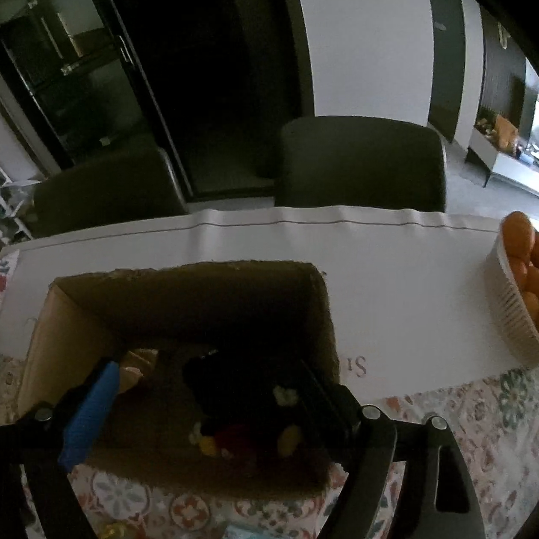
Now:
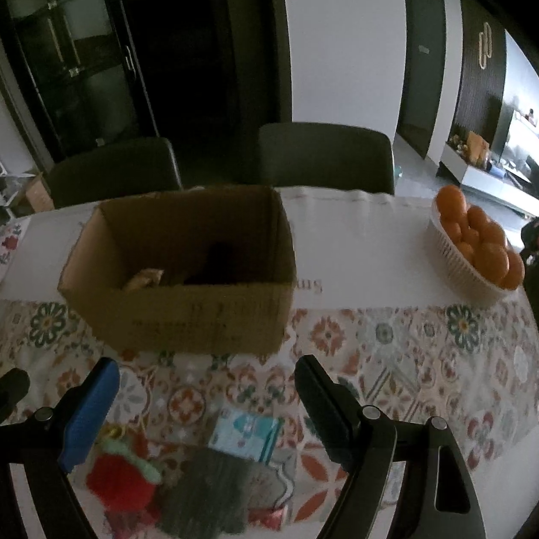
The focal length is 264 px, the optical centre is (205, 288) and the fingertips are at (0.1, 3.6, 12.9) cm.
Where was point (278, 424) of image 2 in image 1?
out of view
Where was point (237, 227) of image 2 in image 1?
[259, 307]
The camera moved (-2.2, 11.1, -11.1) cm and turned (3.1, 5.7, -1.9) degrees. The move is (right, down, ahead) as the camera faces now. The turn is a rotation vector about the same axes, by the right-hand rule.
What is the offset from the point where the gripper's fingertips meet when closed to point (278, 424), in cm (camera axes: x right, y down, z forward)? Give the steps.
Match in image 1: out of view, so can't triangulate
Estimated depth ≈ 25.5 cm
Right of the camera ≈ 8.0 cm
Down from the camera ≈ 15.0 cm
Offset = (right, down, depth) - fingertips = (8.0, 15.0, 25.5) - (0.1, 3.6, 12.9) = (7.9, 11.4, 12.6) cm
Between the fingers? no
